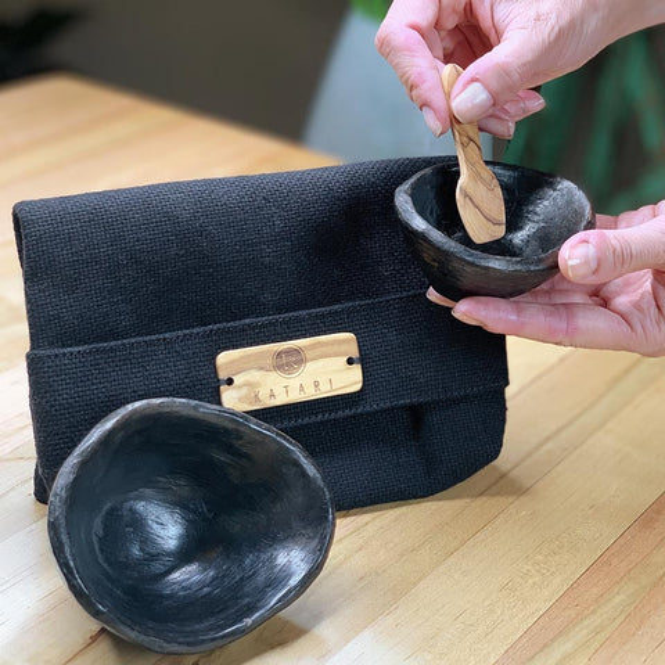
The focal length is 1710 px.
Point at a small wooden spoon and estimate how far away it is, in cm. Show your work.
Pixel: (474, 176)
Edges: (448, 65), (489, 240)
Size in the image = √((489 − 448)² + (240 − 65)²) = 180 px
Actual size ≈ 7.5 cm
Distance = focal length × actual size / size in the image = 1710 × 7.5 / 180 = 71.2 cm
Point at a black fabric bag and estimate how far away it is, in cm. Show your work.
Pixel: (255, 291)
Edges: (22, 262), (504, 378)
Size in the image = √((504 − 22)² + (378 − 262)²) = 496 px
Actual size ≈ 21.3 cm
Distance = focal length × actual size / size in the image = 1710 × 21.3 / 496 = 73.4 cm
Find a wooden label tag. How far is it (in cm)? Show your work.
Pixel: (290, 371)
Edges: (219, 383), (359, 360)
Size in the image = √((359 − 219)² + (383 − 360)²) = 142 px
Actual size ≈ 6.1 cm
Distance = focal length × actual size / size in the image = 1710 × 6.1 / 142 = 73.5 cm
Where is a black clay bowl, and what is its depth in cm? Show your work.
Pixel: (187, 524)
Edges: (49, 521), (331, 527)
Size in the image = √((331 − 49)² + (527 − 521)²) = 282 px
Actual size ≈ 11.1 cm
Distance = focal length × actual size / size in the image = 1710 × 11.1 / 282 = 67.3 cm
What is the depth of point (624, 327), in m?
0.760
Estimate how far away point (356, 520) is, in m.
0.748
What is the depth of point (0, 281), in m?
0.929
